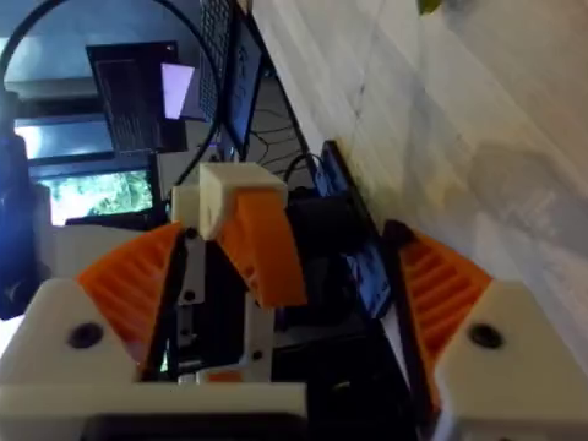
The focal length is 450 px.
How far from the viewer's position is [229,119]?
1.153 meters

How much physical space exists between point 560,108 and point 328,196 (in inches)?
10.45

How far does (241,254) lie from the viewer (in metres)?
0.200

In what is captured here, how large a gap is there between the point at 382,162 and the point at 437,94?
101mm

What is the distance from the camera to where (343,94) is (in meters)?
0.474

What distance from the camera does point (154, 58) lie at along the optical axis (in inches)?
69.39

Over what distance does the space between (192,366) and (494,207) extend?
0.214 m

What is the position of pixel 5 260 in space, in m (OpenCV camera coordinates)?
(-0.190, 0.026, 0.286)

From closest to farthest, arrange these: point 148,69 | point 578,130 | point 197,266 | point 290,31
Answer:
1. point 578,130
2. point 197,266
3. point 290,31
4. point 148,69

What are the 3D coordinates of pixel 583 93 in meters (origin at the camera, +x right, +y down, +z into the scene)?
(0.133, -0.059, 0.212)

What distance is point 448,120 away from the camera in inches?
12.18

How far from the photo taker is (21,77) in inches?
106.41

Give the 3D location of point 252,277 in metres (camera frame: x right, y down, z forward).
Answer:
(-0.017, 0.024, 0.187)

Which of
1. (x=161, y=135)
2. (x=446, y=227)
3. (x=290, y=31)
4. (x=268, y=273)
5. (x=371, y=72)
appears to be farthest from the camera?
(x=161, y=135)

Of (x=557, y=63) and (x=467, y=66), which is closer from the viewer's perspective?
(x=557, y=63)

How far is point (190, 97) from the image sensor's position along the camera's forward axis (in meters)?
1.784

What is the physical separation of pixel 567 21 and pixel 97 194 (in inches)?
128.70

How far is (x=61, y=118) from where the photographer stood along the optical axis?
9.321 feet

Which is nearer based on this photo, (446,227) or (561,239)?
(561,239)

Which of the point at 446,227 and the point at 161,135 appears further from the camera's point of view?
the point at 161,135

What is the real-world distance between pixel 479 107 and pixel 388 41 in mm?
126

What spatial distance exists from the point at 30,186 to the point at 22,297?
7.5 centimetres

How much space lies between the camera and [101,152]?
303.0 cm
